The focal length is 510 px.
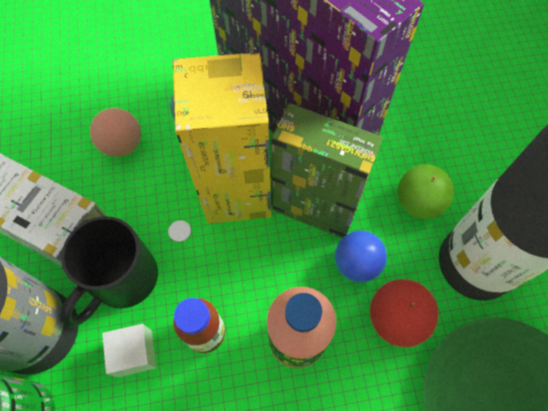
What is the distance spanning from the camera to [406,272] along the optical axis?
1.866 ft

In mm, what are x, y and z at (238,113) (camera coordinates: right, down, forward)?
(-28, -73, 412)

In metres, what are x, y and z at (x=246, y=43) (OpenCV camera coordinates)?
(-0.028, -0.167, 0.530)

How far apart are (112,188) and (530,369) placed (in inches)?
19.75

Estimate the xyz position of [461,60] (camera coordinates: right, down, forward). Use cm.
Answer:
(25.2, -19.5, 68.3)

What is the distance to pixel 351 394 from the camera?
0.52 meters

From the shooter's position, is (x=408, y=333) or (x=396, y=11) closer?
(x=396, y=11)

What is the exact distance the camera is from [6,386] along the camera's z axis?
1.428 feet

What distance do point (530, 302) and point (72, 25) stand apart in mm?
675

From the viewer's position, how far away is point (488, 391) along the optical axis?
0.52m

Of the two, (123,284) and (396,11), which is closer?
(396,11)

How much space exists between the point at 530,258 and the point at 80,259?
42.5 centimetres

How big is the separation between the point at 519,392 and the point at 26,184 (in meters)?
0.55

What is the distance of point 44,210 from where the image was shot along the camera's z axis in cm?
52.2

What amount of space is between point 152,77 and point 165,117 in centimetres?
6.5

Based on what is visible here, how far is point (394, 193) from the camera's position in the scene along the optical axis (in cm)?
60.7

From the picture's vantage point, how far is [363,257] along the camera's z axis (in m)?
0.52

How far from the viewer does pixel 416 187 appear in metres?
0.55

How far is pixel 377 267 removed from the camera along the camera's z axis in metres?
0.53

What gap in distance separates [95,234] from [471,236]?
1.220 feet
